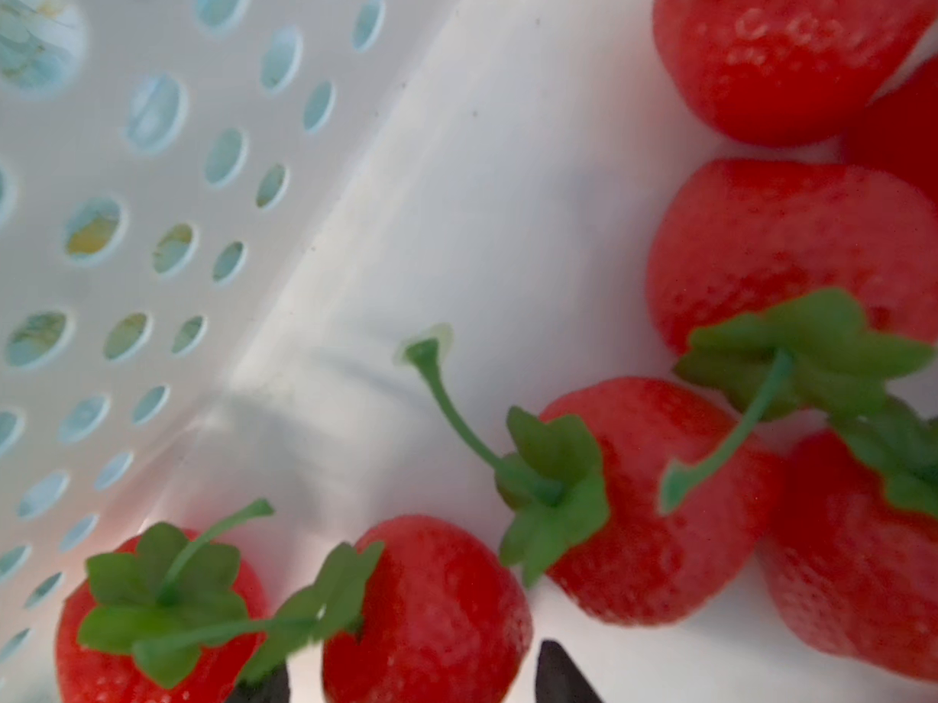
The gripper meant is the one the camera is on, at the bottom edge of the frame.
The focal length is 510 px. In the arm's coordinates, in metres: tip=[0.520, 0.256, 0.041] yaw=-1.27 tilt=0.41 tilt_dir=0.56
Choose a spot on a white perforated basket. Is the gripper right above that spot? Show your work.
White perforated basket: pixel (20, 149)
Going straight down, the gripper lands at: (400, 670)
Offset right in the image ≈ -0.034 m
Offset up in the image ≈ 0.074 m
Image right, in the arm's axes = (cos(yaw), sin(yaw)) = (cos(-1.27), sin(-1.27)) = (0.296, -0.955)
Image up, in the arm's axes = (-sin(yaw), cos(yaw)) = (0.955, 0.296)
Move = offset right * image right + offset up * image up = -0.034 * (0.296, -0.955) + 0.074 * (0.955, 0.296) = (0.061, 0.054) m
New position = tip + move = (0.520, 0.256) + (0.061, 0.054) = (0.581, 0.310) m
Length of the move = sqrt(0.061^2 + 0.054^2) = 0.081 m
Lined up (within 0.02 m)? 0.081 >= 0.02, so no
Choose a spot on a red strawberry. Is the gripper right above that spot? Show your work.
Red strawberry: pixel (789, 18)
Going straight down, the gripper lands at: (400, 670)
Offset right in the image ≈ 0.055 m
Offset up in the image ≈ 0.100 m
Image right, in the arm's axes = (cos(yaw), sin(yaw)) = (cos(-1.27), sin(-1.27)) = (0.296, -0.955)
Image up, in the arm's axes = (-sin(yaw), cos(yaw)) = (0.955, 0.296)
Move = offset right * image right + offset up * image up = 0.055 * (0.296, -0.955) + 0.100 * (0.955, 0.296) = (0.112, -0.023) m
New position = tip + move = (0.520, 0.256) + (0.112, -0.023) = (0.632, 0.233) m
Length of the move = sqrt(0.112^2 + (-0.023)^2) = 0.114 m
Lined up (within 0.02 m)? 0.114 >= 0.02, so no
